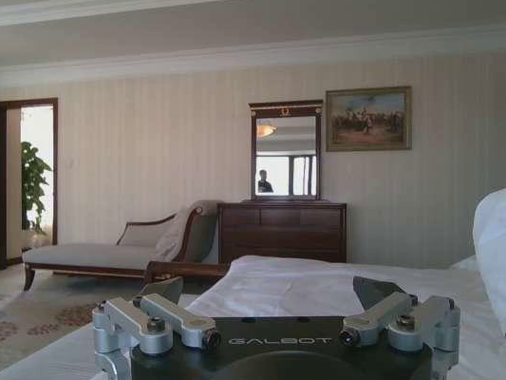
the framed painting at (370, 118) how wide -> 78.7 centimetres
